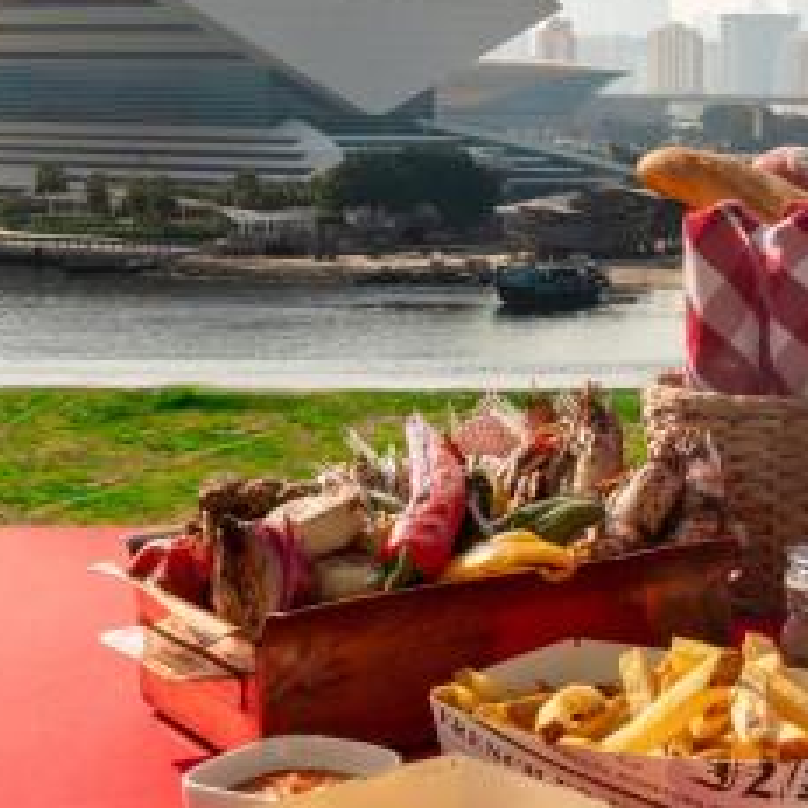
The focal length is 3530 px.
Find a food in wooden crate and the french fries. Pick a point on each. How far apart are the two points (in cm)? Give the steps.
Food in wooden crate: pixel (445, 512), depth ≈ 160.1 cm
French fries: pixel (690, 704), depth ≈ 142.4 cm
Gap across the image ≈ 13.1 cm
Depth gap = 160.1 - 142.4 = 17.7 cm
Total distance = √(gap across the image² + depth gap²) = √(13.1² + 17.7²) = 22.0 cm
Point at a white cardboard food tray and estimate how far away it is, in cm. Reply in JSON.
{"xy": [683, 781], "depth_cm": 136.4}
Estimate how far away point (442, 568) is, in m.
1.59
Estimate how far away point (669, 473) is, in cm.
166.9
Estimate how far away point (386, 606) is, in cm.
153.9
